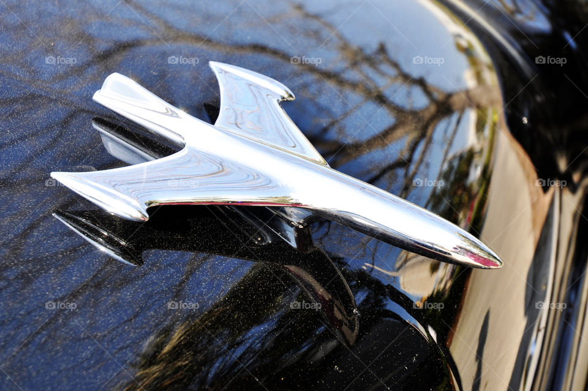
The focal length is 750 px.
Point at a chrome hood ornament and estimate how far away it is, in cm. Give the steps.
Location: (256, 169)
Edges: (94, 98), (501, 261)
Size in the image = sqrt((501 - 94)^2 + (261 - 98)^2) = 438 px
Real size ≈ 33.0 cm
Distance from the camera = focal length * real size / size in the image = 750 * 33.0 / 438 = 56.5 cm
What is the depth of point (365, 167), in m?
0.643
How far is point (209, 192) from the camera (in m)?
0.557
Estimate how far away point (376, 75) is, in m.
0.705
